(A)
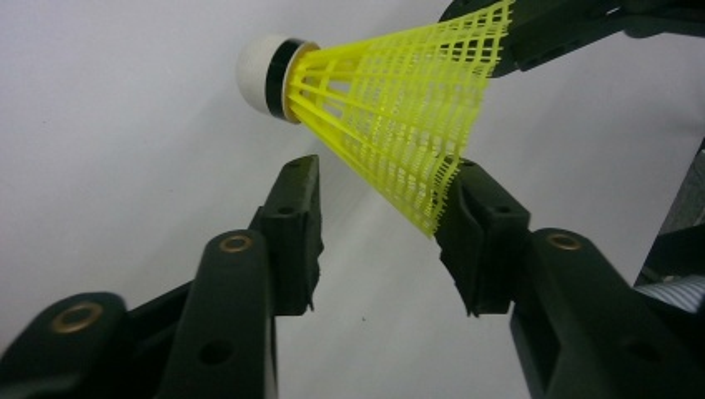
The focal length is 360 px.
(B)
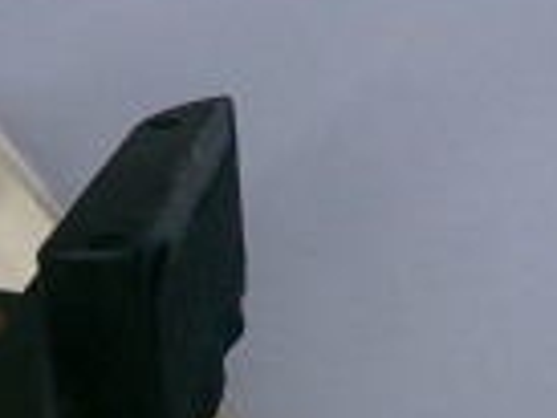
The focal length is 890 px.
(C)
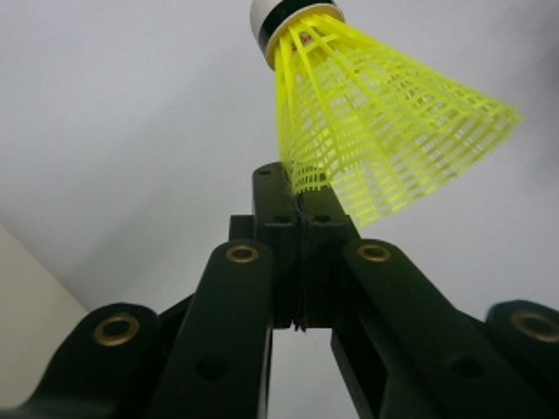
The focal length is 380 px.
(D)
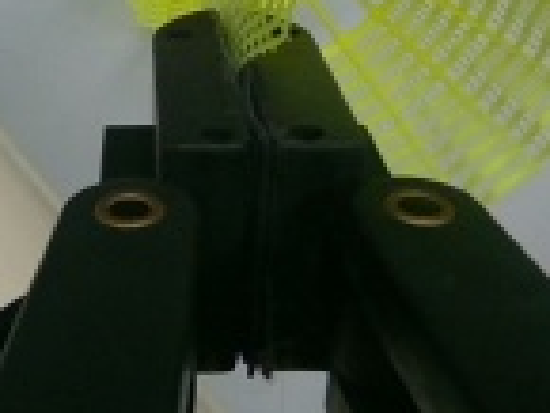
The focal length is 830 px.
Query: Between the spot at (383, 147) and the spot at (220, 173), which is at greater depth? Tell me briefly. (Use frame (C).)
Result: The spot at (220, 173) lies farther out.
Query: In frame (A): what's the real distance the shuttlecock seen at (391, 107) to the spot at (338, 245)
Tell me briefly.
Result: About 9.7 centimeters.
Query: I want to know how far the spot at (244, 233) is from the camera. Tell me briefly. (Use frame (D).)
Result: Close to 8.9 centimeters.
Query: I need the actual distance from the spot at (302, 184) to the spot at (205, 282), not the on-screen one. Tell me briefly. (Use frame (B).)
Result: Approximately 17.9 centimeters.
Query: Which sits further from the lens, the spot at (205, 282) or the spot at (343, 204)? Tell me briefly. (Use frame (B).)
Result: Probably the spot at (343, 204).
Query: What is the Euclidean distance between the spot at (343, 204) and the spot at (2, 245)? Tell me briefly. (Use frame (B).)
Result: About 9.9 centimeters apart.
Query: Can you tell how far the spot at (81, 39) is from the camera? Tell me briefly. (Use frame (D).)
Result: I'd estimate 29.7 centimeters.
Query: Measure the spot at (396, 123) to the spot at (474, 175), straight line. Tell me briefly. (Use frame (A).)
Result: Just about 2.4 centimeters.
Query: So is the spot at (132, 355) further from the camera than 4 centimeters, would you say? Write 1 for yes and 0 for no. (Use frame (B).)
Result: 1
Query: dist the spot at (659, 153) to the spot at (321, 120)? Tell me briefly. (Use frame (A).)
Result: My estimate is 23.6 centimeters.
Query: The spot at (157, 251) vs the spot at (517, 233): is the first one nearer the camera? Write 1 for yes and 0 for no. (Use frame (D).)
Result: 1
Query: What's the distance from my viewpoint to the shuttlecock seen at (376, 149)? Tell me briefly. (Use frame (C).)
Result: Around 9.6 centimeters.
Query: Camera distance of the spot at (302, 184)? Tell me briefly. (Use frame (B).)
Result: The spot at (302, 184) sits about 26.9 centimeters away.
